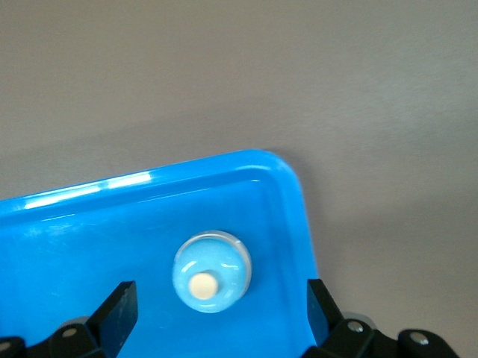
Could you tell me whether the bell @ (212, 271) would fit into a gap 4.4 inches wide? Format: JSON

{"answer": true}

